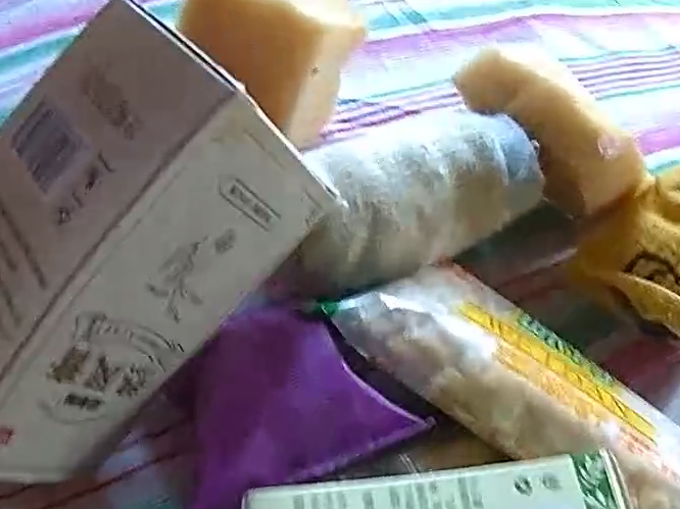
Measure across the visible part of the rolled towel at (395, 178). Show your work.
Actual size: about 4.0 cm
Endpoints: (378, 127), (425, 267)
Size in the image = sqrt((425 - 378)^2 + (267 - 127)^2) = 148 px
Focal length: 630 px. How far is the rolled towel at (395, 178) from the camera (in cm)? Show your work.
Distance = focal length * actual size / size in the image = 630 * 4.0 / 148 = 17.0 cm
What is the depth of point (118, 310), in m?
0.11
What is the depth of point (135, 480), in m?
0.15
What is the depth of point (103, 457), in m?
0.15
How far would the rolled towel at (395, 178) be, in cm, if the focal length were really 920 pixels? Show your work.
Distance = focal length * actual size / size in the image = 920 * 4.0 / 148 = 24.9 cm
